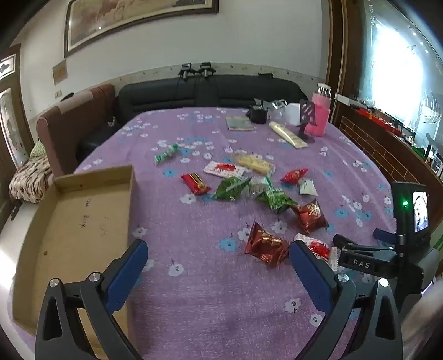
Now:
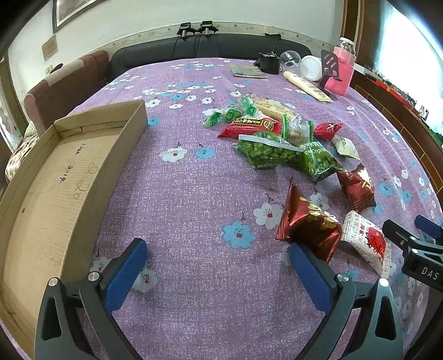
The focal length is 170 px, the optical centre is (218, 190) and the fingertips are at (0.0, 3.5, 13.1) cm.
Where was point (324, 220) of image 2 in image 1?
[272, 241]
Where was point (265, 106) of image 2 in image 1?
[248, 162]
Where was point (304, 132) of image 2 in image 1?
[276, 179]
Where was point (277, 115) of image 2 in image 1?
[257, 168]
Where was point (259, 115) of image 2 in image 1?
[243, 169]
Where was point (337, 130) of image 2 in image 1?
[303, 174]
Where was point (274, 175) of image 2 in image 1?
[251, 210]
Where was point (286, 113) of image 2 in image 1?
[264, 166]
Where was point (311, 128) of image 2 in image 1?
[281, 176]
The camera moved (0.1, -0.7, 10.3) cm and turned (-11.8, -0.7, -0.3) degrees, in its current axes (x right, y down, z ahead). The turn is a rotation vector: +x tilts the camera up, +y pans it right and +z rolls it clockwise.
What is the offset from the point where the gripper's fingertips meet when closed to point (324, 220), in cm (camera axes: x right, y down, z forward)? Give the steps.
Same point in image 1: (272, 241)
Lens distortion: too large to triangulate
Depth by eye ≈ 8.7 cm
Right of the camera ≈ 6.3 cm
Down from the camera ≈ 1.8 cm
From the fingertips = (right, down, depth) - fingertips = (6.3, 1.8, 8.7) - (0.0, 3.5, 13.1) = (6.3, -1.7, -4.4) cm
Between the fingers? no
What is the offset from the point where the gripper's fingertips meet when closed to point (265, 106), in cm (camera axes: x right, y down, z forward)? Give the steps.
Same point in image 1: (248, 162)
Lens distortion: too large to triangulate
Depth by eye ≈ 21.6 cm
Right of the camera ≈ 6.6 cm
Down from the camera ≈ -12.1 cm
From the fingertips = (right, down, depth) - fingertips = (6.6, -12.1, 21.6) - (0.0, 3.5, 13.1) = (6.6, -15.6, 8.5) cm
Between the fingers? no
